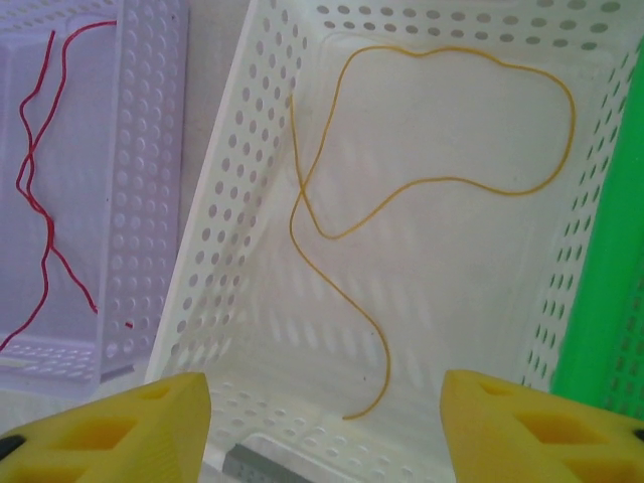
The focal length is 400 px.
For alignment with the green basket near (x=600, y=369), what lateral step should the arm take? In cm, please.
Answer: 10.6 centimetres to the right.
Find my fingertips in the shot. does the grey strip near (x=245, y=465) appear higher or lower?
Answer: Lower.
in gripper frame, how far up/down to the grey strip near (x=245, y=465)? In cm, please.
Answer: 12.6 centimetres down.
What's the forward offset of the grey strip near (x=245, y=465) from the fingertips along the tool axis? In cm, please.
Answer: Roughly 6.7 centimetres.
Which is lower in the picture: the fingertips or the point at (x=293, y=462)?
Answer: The point at (x=293, y=462).
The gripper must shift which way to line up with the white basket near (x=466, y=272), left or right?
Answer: Right.
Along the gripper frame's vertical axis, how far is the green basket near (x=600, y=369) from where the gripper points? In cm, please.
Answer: 3.7 centimetres down.
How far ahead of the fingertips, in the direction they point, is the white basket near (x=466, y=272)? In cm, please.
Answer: Roughly 15.1 centimetres.
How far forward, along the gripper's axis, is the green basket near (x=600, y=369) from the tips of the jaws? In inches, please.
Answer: Roughly 1.8 inches.
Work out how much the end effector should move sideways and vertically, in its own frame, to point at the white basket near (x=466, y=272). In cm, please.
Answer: 9.3 centimetres to the right / 5.6 centimetres down.
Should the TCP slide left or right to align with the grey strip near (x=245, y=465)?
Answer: Left.
